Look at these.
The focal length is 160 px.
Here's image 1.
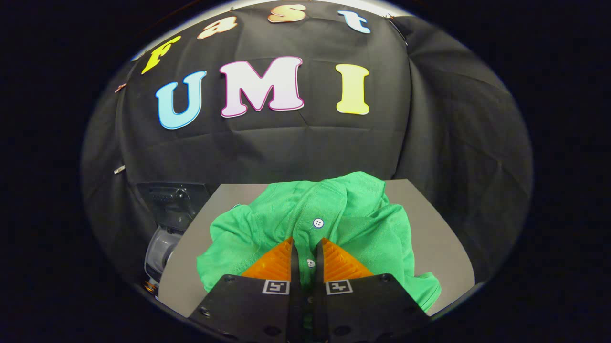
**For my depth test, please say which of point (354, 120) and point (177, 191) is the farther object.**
point (354, 120)

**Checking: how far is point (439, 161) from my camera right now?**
553mm

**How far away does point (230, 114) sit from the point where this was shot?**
557mm

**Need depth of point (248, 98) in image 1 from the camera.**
542mm

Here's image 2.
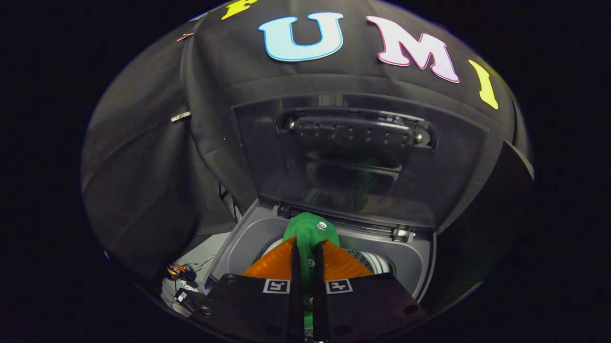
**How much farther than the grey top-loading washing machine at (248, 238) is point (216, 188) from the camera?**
642mm

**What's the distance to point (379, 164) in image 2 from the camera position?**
166mm

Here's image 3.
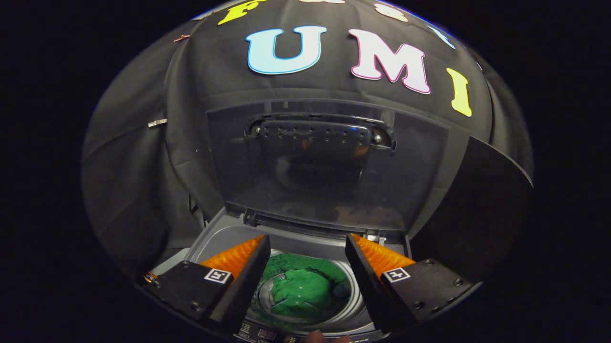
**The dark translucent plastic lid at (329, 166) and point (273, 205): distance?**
131mm

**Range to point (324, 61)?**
403mm

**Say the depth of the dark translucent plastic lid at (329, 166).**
186mm

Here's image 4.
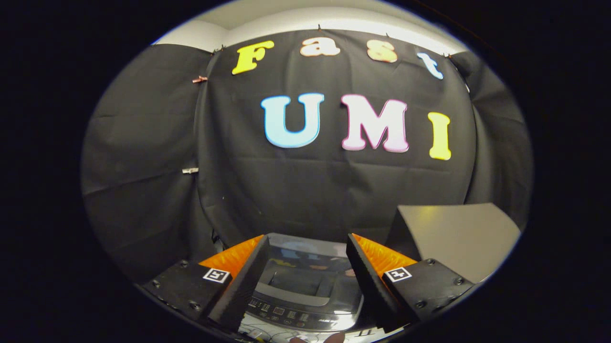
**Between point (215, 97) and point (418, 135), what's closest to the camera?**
point (418, 135)

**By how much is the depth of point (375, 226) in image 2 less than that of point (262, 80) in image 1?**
276mm

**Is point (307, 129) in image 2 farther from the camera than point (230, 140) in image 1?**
no

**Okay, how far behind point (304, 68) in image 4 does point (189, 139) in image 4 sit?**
118mm

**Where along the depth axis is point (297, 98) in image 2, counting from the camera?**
166mm

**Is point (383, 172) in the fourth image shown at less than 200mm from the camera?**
no

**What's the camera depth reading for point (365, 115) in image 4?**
476mm

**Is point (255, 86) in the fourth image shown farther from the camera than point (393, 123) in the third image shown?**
yes

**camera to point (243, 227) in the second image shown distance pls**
249mm

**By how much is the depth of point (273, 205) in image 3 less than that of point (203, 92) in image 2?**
236mm

